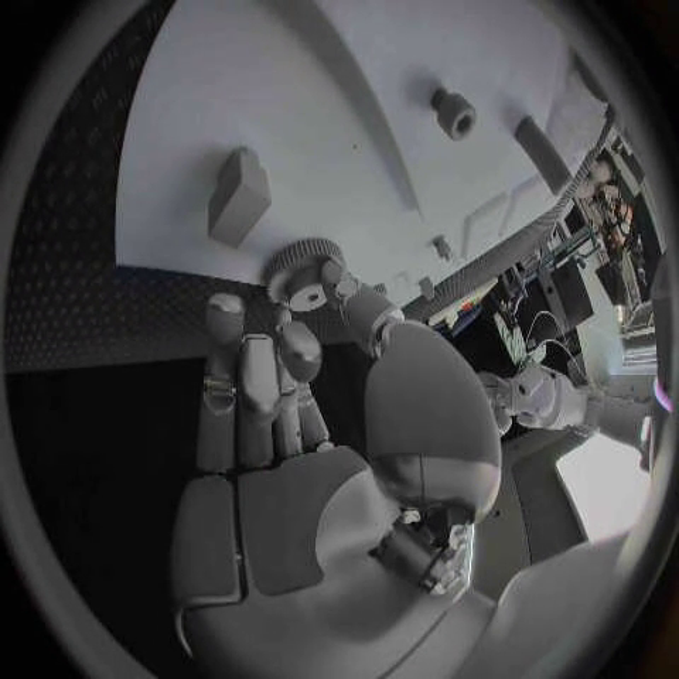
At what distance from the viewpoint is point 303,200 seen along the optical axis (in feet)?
0.287

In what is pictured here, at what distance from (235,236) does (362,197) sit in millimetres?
75

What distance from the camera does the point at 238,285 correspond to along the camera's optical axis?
128mm

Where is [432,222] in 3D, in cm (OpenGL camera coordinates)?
(8.5, 8.1, -14.2)

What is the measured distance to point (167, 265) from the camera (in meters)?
0.078

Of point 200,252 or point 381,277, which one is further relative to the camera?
point 381,277

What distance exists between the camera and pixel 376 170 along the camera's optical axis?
84mm

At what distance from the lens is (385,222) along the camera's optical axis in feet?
0.411

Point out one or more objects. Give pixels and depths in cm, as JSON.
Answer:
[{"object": "gear", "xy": [297, 269], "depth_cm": 11.7}]

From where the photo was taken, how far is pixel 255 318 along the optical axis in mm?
182

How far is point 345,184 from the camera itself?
8.7 cm

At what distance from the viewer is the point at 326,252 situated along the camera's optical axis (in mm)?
114

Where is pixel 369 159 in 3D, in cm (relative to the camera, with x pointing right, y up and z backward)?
(1.8, 7.1, -7.7)

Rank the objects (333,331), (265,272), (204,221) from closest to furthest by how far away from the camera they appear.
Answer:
(204,221) < (265,272) < (333,331)

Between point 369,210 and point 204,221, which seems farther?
point 369,210

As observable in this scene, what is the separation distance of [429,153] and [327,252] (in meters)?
0.074

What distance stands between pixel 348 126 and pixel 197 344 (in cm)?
20.3

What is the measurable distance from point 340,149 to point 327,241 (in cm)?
5.3
